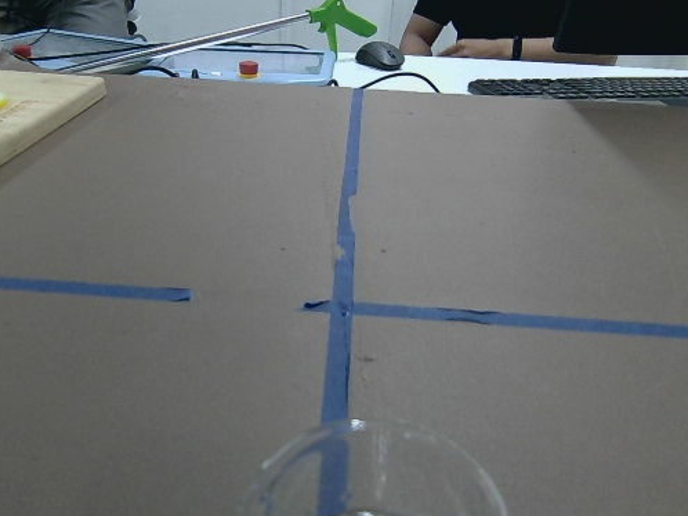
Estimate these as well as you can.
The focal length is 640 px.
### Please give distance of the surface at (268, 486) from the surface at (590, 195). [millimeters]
about 324 mm

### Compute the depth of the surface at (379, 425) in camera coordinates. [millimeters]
about 236 mm

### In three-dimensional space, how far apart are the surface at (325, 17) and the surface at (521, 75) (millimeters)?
about 380 mm

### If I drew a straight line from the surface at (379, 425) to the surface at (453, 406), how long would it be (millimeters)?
about 32 mm

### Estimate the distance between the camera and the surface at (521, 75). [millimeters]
about 1197 mm

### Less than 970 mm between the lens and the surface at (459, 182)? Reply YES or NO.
YES

